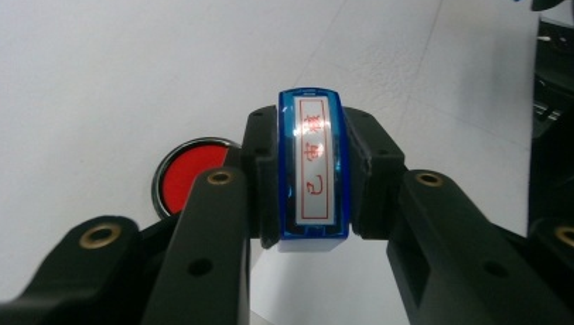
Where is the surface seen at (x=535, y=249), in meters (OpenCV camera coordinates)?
(0.052, 0.018, 0.064)

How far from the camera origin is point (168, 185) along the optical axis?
0.190 m

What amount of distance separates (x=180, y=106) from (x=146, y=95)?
28 millimetres

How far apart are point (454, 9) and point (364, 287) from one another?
31.3 centimetres

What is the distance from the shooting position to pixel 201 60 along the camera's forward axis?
0.837 ft

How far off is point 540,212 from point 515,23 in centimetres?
22.0

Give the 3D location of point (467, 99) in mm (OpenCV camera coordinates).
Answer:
(160, -56, 270)

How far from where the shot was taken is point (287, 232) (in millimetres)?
89

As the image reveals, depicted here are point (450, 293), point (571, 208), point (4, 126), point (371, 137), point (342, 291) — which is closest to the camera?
point (450, 293)

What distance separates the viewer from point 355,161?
0.088 m

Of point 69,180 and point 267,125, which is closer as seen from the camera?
point 267,125

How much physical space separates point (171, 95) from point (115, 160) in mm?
64

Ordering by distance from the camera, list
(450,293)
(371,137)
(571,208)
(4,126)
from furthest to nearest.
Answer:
(571,208)
(4,126)
(371,137)
(450,293)

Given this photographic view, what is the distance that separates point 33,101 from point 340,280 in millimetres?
247

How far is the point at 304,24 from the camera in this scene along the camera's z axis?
0.951ft

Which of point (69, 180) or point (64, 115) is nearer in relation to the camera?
point (69, 180)

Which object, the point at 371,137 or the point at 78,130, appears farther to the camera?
the point at 78,130

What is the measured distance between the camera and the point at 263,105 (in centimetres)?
24.1

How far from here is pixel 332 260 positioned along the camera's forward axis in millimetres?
192

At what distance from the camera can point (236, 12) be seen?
287 millimetres

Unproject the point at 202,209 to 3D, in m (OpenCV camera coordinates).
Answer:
(-0.018, 0.010, 0.066)

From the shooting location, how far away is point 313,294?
181 mm

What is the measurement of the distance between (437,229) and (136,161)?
0.648 feet
